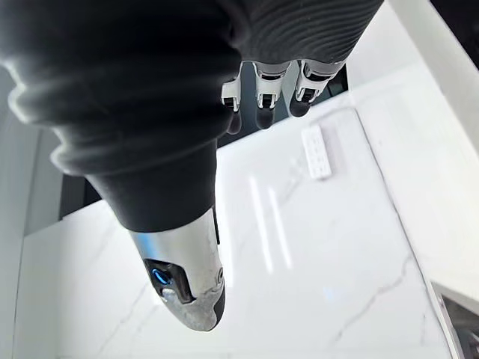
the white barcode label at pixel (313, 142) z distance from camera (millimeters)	852
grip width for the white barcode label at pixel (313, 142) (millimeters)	70
